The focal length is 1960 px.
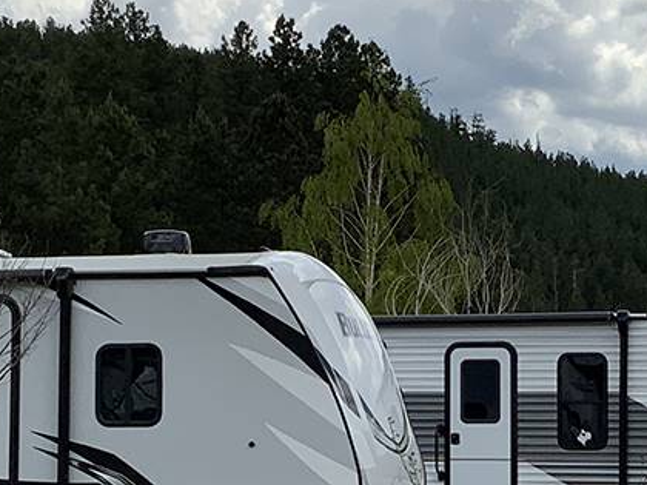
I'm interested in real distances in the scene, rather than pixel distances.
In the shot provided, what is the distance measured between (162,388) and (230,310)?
74cm

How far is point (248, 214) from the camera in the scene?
55050 mm

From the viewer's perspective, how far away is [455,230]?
47.9 metres

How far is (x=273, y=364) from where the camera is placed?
1344 centimetres

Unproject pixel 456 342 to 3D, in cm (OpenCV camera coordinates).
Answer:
(124, 93, 1812)

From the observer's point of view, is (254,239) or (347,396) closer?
(347,396)

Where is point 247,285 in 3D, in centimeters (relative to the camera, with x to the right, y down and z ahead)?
(-53, 30, 1356)

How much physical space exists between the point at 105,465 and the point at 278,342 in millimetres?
1505

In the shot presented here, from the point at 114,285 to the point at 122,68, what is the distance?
66.6 m

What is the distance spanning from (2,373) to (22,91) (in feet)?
157

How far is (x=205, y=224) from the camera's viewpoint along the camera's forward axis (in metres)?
56.4

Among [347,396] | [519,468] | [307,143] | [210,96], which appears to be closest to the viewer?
[347,396]

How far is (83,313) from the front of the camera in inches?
545

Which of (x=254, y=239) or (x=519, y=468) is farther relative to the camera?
(x=254, y=239)

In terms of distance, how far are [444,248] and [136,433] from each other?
2993 cm

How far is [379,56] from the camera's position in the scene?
2132 inches

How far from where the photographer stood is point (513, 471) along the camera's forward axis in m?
17.9

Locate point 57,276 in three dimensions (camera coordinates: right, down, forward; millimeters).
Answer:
(-1861, 239, 13811)

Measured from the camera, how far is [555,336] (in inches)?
703

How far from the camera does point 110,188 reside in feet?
186

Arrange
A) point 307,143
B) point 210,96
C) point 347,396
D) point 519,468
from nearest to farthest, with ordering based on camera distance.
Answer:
point 347,396 → point 519,468 → point 307,143 → point 210,96

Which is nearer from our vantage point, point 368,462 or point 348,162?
point 368,462

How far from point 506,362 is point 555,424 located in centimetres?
73
